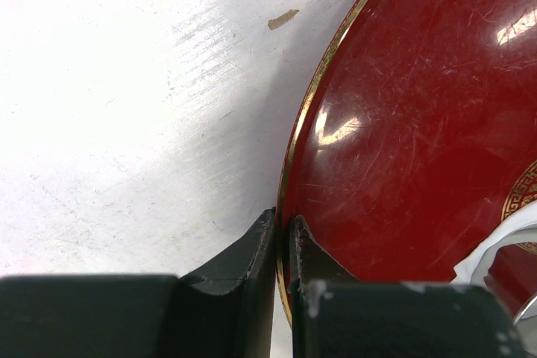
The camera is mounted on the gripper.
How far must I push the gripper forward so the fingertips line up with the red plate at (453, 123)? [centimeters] Roughly 2.8 cm.
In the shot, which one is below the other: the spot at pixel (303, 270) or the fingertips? The spot at pixel (303, 270).
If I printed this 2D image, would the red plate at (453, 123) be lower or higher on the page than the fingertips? Higher.
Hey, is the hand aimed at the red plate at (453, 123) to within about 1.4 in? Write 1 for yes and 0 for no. 0
